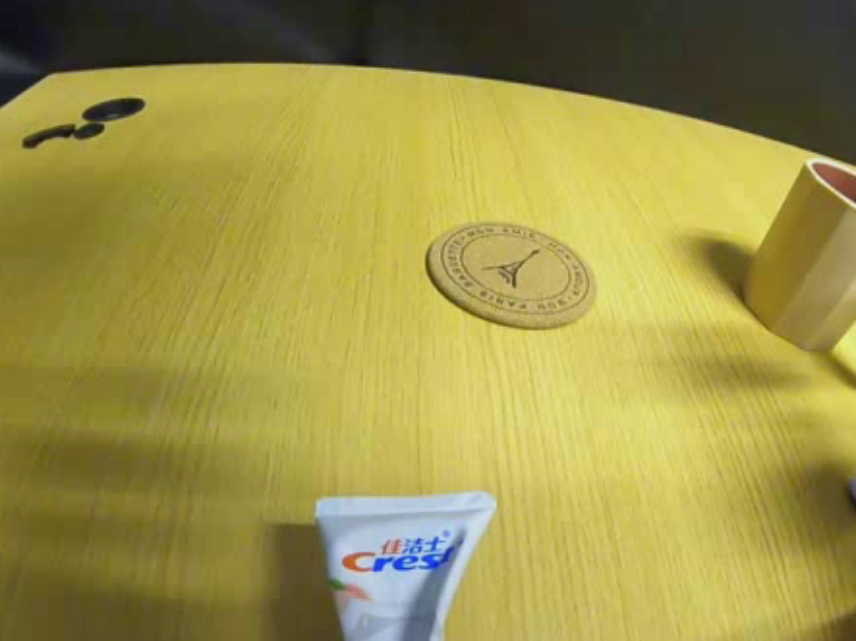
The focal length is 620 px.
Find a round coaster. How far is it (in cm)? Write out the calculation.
Location: (511, 273)
Opposite edges: (427, 253), (592, 294)
Size in the image = sqrt((592 - 427)^2 + (294 - 253)^2) = 170 px
Actual size: about 8.6 cm
Distance from the camera = focal length * actual size / size in the image = 620 * 8.6 / 170 = 31.4 cm
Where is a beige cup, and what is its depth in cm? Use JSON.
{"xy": [829, 259], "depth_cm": 25.3}
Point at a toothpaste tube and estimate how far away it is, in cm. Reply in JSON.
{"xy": [399, 539], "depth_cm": 14.0}
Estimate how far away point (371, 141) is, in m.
0.399
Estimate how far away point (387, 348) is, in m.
0.259
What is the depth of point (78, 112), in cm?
41.1
